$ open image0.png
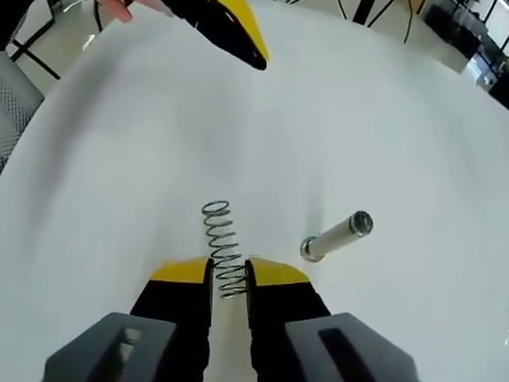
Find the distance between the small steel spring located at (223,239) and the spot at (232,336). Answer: 5.9 cm
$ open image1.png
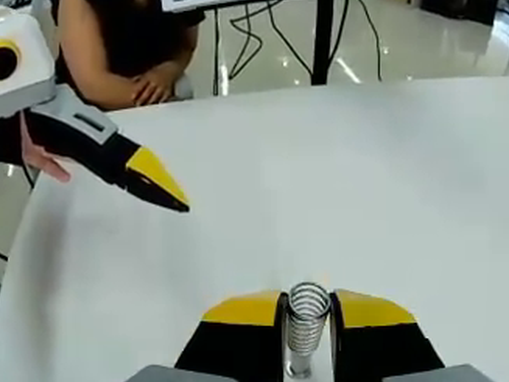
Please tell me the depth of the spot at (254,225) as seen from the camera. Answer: 28.0 cm
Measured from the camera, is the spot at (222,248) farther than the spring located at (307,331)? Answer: Yes
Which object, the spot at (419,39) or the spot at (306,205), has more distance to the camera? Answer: The spot at (419,39)
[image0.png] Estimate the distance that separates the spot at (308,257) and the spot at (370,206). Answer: 7.0 cm
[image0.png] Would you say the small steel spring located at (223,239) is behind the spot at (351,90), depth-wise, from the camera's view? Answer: No
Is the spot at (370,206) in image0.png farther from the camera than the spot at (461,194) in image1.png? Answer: No
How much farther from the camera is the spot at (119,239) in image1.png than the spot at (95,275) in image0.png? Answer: 15.3 cm
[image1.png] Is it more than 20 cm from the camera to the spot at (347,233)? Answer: Yes
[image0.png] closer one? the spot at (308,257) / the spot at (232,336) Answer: The spot at (232,336)
